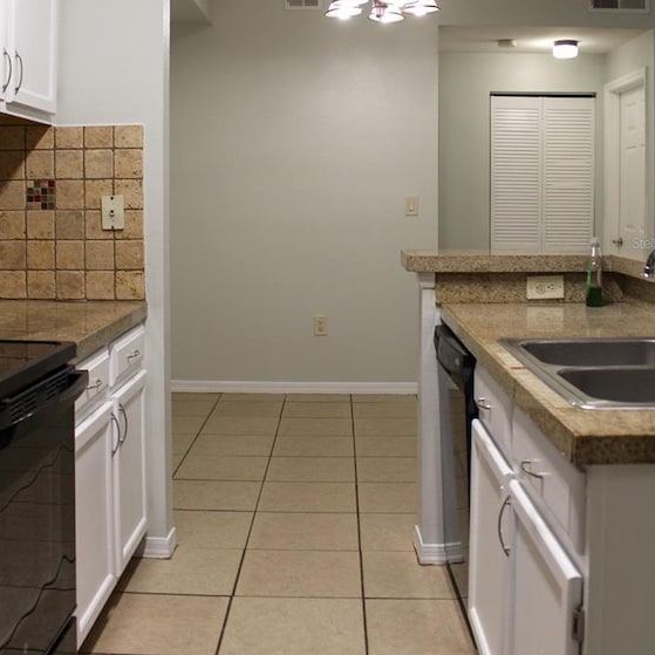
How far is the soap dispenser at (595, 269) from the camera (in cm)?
245.7
